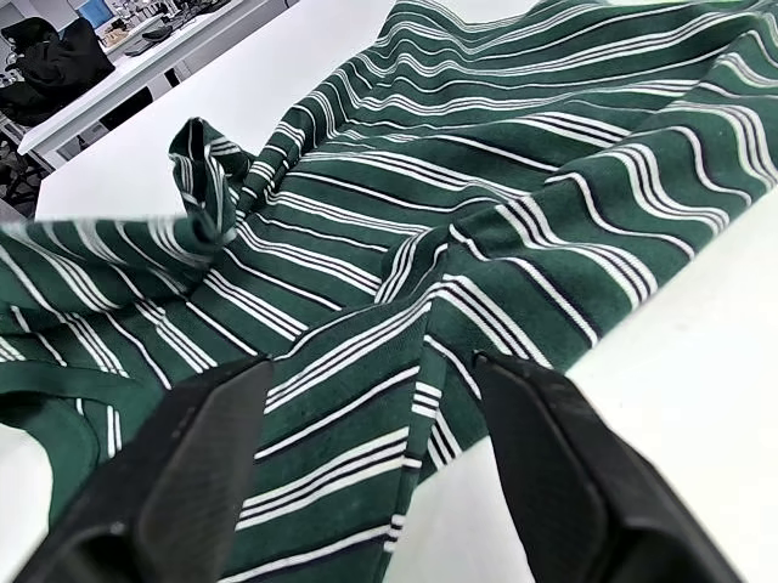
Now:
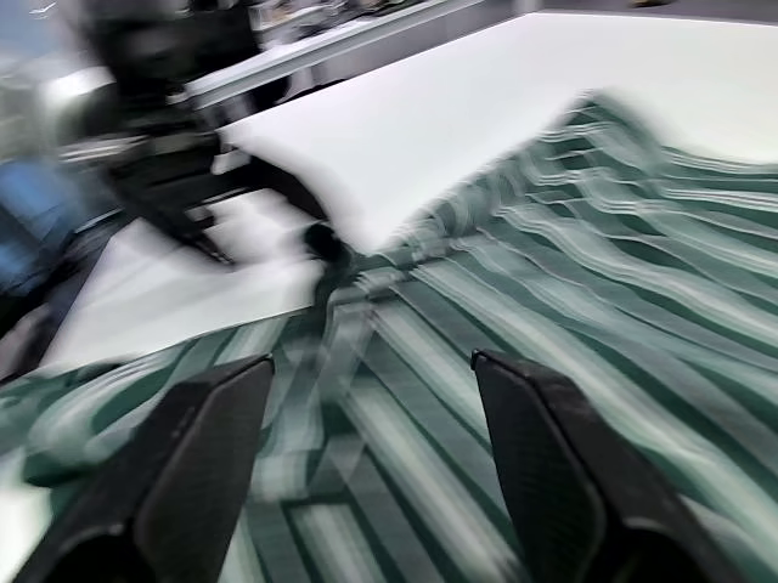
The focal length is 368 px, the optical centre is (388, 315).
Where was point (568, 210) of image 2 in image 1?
[418, 79]
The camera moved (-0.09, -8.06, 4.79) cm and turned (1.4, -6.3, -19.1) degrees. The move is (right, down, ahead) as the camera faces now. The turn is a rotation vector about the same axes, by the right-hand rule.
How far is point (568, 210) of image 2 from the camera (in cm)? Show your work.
Match in image 1: (418, 79)
Lens distortion: small
With the camera's turn undone = (418, 79) rotated by (-1.4, 6.3, 19.1) degrees = (533, 115)
Shift in y = 115 - 210 = -95 px
Pixels from centre = 115 - 315 = -200 px
Depth = (focal length * move down - pixels from centre * move ahead) / shift = (368 * (-8.06) - (-200) * 4.79) / (-95) = (-2966.08 - (-958)) / (-95) = -2008.08 / (-95) = 21.1 cm
